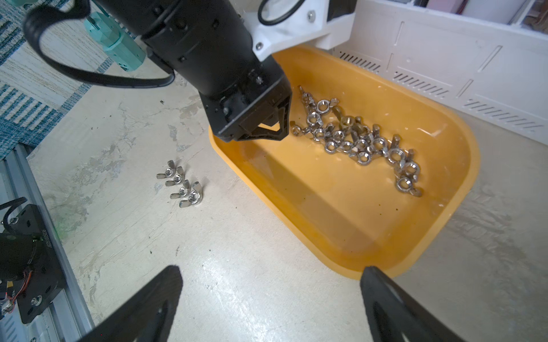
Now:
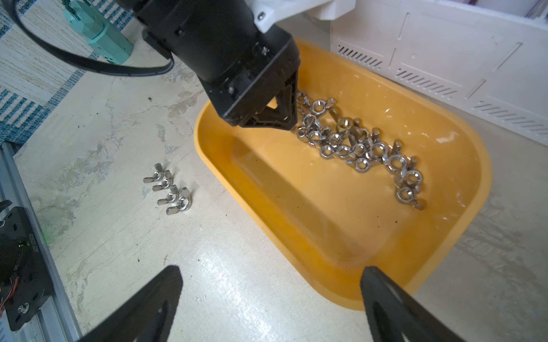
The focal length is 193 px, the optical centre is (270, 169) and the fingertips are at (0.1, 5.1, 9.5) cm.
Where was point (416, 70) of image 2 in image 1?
[411, 72]
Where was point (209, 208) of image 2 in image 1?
[220, 202]
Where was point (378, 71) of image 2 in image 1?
[376, 74]
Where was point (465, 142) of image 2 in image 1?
[457, 134]
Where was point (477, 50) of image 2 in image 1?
[464, 53]
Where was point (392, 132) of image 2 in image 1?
[391, 128]
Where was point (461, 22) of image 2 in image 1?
[449, 29]
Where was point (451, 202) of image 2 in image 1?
[445, 190]
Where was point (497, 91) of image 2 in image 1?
[485, 90]
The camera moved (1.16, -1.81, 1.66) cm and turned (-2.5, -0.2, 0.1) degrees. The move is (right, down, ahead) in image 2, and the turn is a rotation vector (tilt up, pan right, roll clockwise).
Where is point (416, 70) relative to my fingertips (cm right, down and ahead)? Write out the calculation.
Match in image 1: (411, 72)
Lens distortion: small
Corrected for the turn = (411, 72) rotated by (2.5, 0.2, -0.1) degrees = (415, 61)
Shift in y = 61 - 70 = -9 px, too small to triangulate
Depth ≈ 20.8 cm
Right of the camera ≈ 15.8 cm
Down from the camera ≈ -10.0 cm
From the fingertips = (right, down, depth) - fingertips = (15.8, -10.0, 20.8) - (0.1, 5.1, 9.5) = (15.7, -15.1, 11.3) cm
Is that point where the fingertips would close? no
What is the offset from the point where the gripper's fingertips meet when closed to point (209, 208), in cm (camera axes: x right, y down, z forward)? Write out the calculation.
Match in image 1: (220, 202)
Lens distortion: small
Corrected for the turn = (220, 202) rotated by (2.5, 0.2, -0.1) degrees = (221, 193)
Shift in y = 193 - 208 = -15 px
Pixels from centre = 193 - 169 = 24 px
Depth = (focal length * move down - pixels from centre * move ahead) / shift = (193 * (-1.81) - 24 * 1.66) / (-15) = (-349.33 - 39.84) / (-15) = -389.17 / (-15) = 25.9 cm
Right of the camera ≈ -8.2 cm
Down from the camera ≈ 5.0 cm
From the fingertips = (right, down, depth) - fingertips = (-8.2, 5.0, 25.9) - (0.1, 5.1, 9.5) = (-8.3, -0.1, 16.4) cm
Is that point where the fingertips would close? no
